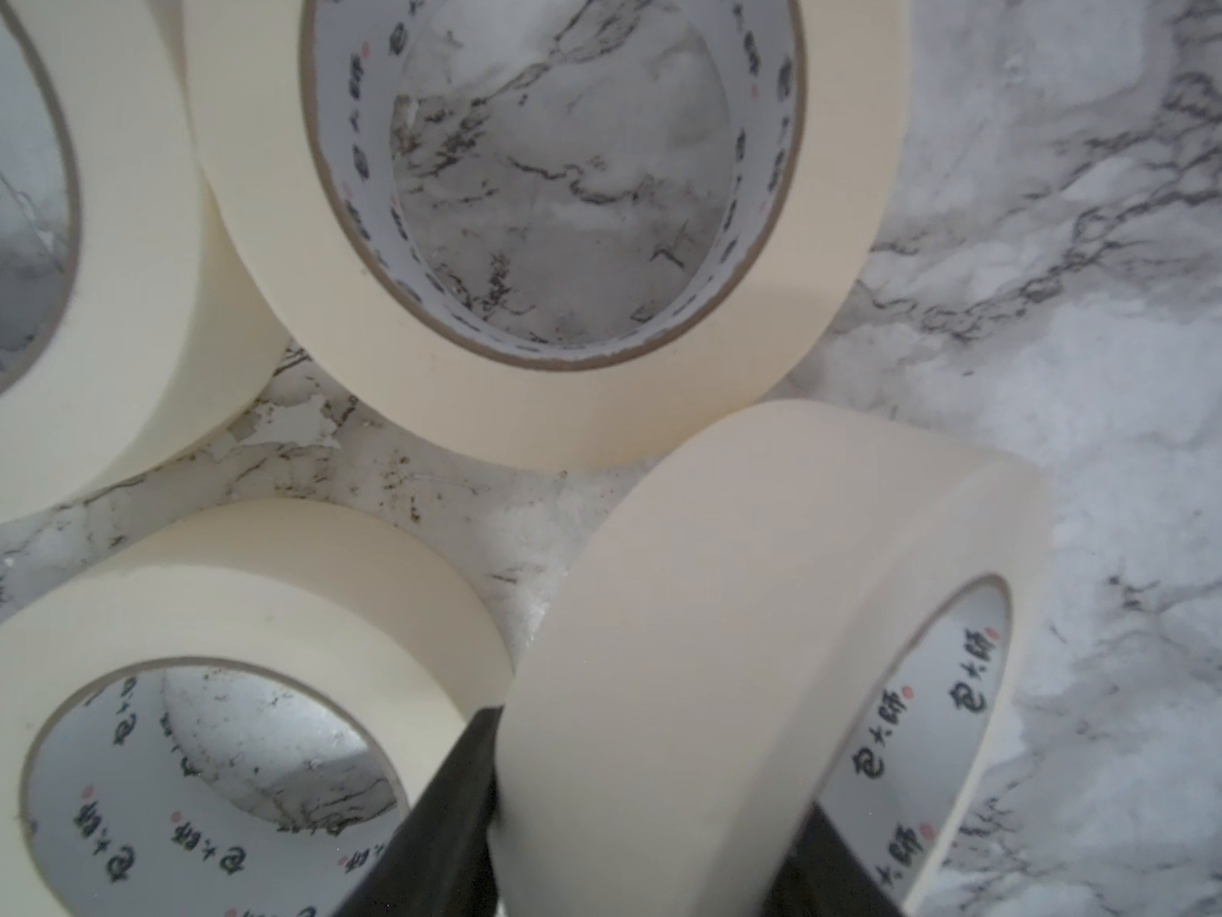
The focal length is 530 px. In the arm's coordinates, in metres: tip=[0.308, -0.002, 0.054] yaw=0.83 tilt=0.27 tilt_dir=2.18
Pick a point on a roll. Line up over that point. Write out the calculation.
Roll: at (297, 49)
Spot straight below the gripper: (590, 609)
Offset right in the picture: about -0.045 m
Offset up in the picture: about 0.107 m
Picture right, in the arm's axes = (cos(yaw), sin(yaw)) = (cos(0.83), sin(0.83)) = (0.675, 0.738)
Picture up, in the arm's axes = (-sin(yaw), cos(yaw)) = (-0.738, 0.675)
Move = offset right * picture right + offset up * picture up = -0.045 * (0.675, 0.738) + 0.107 * (-0.738, 0.675) = (-0.109, 0.039) m
Target = tip + move = (0.308, -0.002) + (-0.109, 0.039) = (0.199, 0.037) m
Distance to move = sqrt((-0.109)^2 + 0.039^2) = 0.116 m
Lined up to begin with (within 0.02 m)? 0.116 >= 0.02, so no
